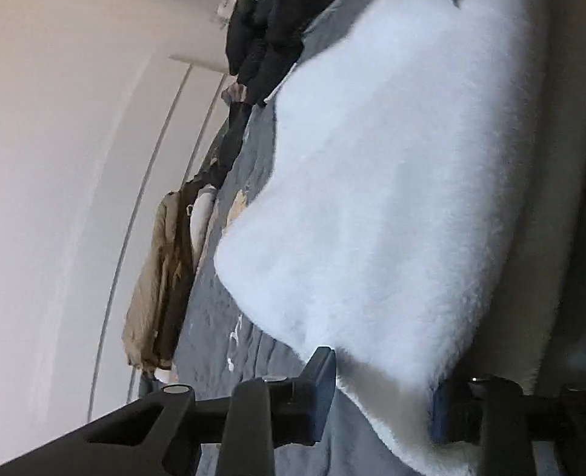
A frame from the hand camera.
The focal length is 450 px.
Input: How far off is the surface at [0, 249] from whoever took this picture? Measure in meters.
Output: 1.730 m
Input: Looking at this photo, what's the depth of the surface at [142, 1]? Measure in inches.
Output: 77.2 in
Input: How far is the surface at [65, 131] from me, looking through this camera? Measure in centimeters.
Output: 183.0 cm
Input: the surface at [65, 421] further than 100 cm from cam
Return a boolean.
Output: true
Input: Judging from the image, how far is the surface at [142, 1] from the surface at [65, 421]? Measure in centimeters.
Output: 198.3 cm
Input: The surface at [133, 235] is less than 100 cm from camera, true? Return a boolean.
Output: false
